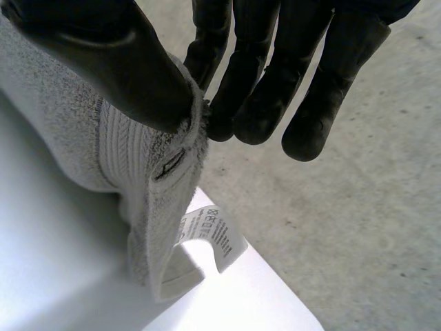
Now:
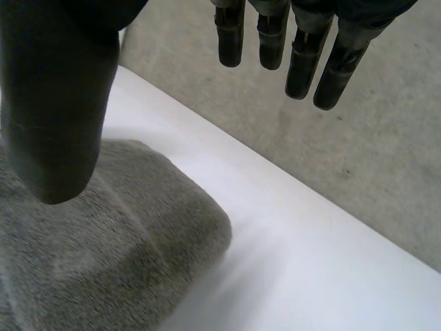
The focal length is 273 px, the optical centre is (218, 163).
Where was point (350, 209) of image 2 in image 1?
[217, 202]
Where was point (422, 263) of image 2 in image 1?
[258, 255]
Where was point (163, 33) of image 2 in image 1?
out of view
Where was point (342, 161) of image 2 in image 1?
[220, 159]
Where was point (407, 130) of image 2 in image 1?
[271, 146]
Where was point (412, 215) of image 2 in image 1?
[260, 215]
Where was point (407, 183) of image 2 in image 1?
[262, 188]
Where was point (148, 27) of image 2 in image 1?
out of view
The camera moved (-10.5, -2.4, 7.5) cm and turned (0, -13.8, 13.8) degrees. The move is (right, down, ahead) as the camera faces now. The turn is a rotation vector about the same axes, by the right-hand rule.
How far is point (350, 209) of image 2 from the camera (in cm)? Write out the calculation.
Match in image 1: (217, 202)
Lens distortion: small
With the camera's turn undone = (217, 202) rotated by (0, 13.8, -13.8) degrees = (293, 194)
Disparity in x = 293 - 350 = -57 px
Pixels from centre = 293 - 218 = 75 px
Depth = (focal length × move right - pixels from centre × move ahead) / disparity = (273 × (-10.5) - 75 × 7.5) / (-57) = (-2866.5 - 562.5) / (-57) = -3429 / (-57) = 60.2 cm
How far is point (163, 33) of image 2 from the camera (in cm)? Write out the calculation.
Match in image 1: out of view, so can't triangulate
Depth by eye ≈ 80.0 cm
